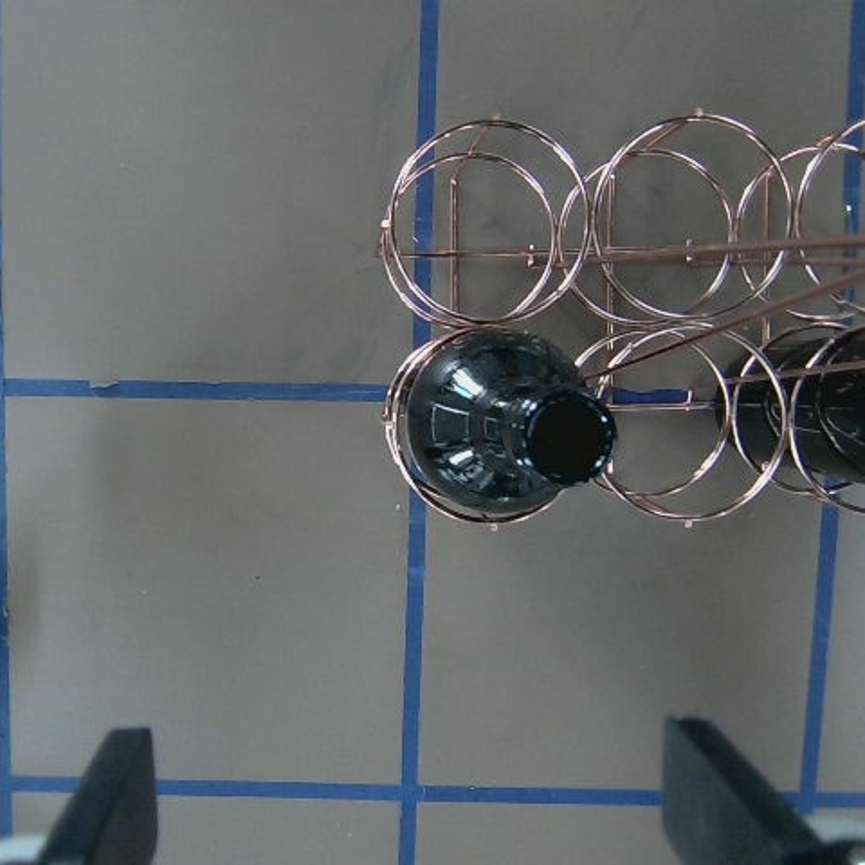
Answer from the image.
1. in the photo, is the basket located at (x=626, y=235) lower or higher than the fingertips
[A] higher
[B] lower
A
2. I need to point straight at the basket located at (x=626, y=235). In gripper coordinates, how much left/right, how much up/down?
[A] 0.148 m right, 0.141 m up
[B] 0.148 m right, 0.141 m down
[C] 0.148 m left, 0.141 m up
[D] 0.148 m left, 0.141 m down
A
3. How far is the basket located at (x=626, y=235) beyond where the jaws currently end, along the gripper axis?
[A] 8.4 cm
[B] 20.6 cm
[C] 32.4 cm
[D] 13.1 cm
C
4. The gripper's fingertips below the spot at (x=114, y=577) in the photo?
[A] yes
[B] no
A
